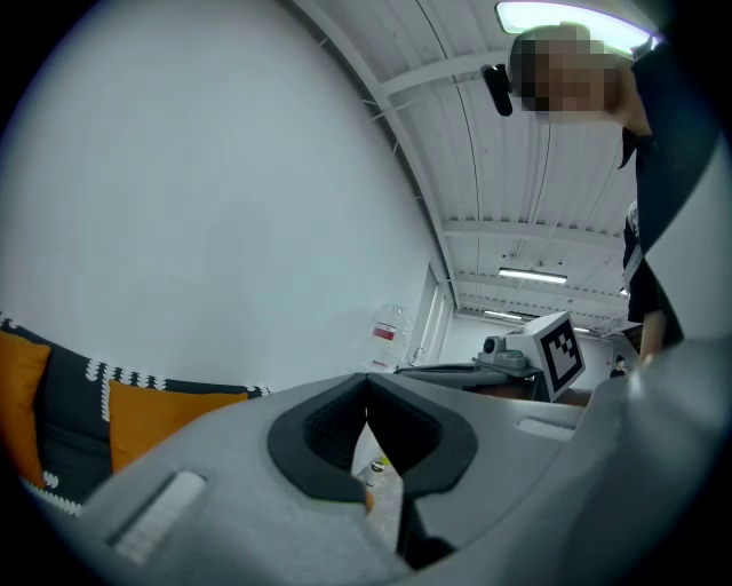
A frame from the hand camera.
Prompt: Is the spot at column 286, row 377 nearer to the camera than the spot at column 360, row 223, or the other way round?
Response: The spot at column 286, row 377

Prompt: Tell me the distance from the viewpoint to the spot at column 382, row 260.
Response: About 140.6 cm

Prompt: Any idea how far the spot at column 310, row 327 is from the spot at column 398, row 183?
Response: About 156.0 cm

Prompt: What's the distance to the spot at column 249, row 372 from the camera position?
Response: About 62.8 cm

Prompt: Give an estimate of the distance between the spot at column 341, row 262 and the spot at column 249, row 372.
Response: About 76.8 cm

